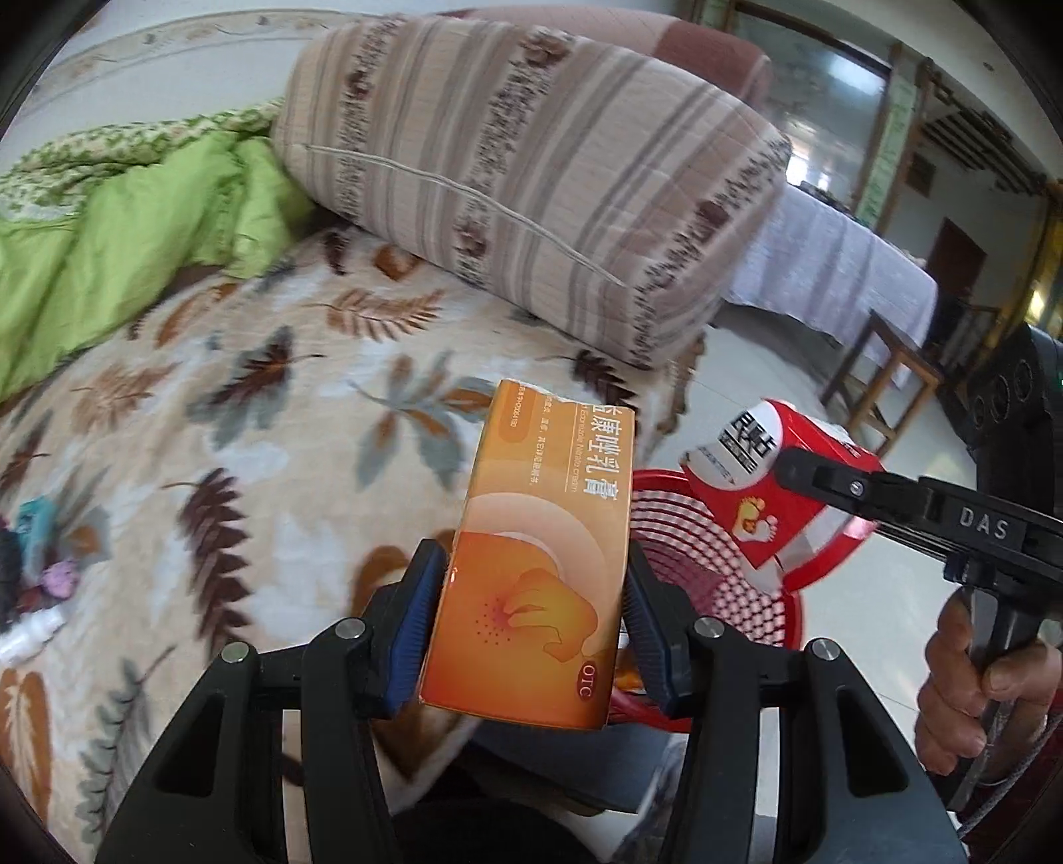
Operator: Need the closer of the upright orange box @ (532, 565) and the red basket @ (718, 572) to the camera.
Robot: The upright orange box
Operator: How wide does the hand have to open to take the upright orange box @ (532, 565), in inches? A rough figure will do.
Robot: Approximately 2 inches
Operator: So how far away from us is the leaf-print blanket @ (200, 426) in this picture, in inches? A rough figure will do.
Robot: Approximately 11 inches
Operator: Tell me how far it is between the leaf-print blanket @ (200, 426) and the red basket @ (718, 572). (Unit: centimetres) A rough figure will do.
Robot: Approximately 49 centimetres
